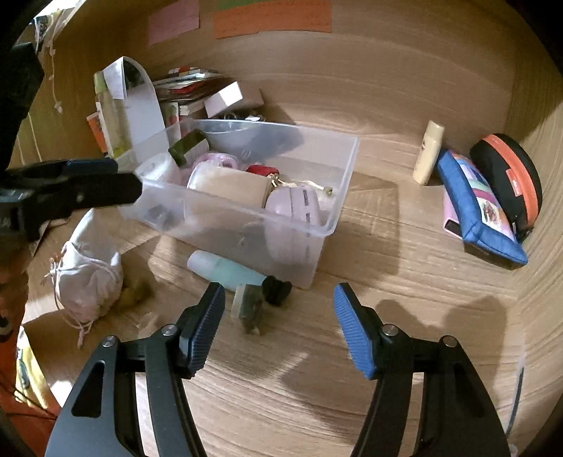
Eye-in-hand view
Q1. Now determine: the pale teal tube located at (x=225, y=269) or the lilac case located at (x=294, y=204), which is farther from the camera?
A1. I think the pale teal tube.

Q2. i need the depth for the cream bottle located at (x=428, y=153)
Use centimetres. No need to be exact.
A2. Approximately 24 centimetres.

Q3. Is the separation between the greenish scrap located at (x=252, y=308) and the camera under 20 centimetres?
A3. Yes.

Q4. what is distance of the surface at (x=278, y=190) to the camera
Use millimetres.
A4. Its depth is about 164 millimetres.

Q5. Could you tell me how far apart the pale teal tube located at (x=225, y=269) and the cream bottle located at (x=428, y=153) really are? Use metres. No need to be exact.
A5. About 0.30 metres, straight-line.

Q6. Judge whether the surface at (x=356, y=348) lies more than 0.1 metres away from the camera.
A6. No.

